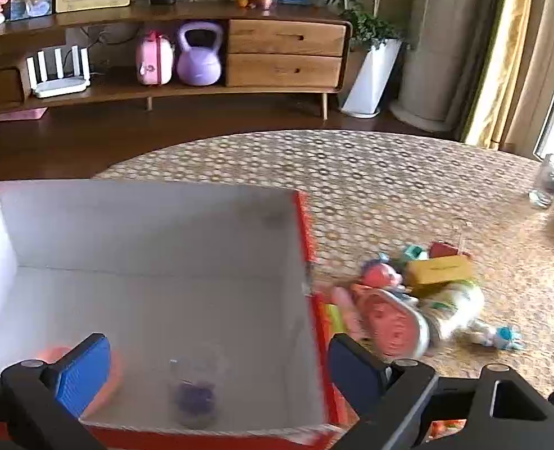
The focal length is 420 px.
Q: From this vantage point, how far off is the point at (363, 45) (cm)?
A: 167.2
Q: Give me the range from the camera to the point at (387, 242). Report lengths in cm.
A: 48.5
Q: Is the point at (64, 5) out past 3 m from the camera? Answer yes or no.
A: No.
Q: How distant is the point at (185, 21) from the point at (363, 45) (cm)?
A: 74.9
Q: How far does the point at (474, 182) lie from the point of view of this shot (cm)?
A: 63.6
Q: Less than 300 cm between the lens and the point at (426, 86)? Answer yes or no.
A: Yes.
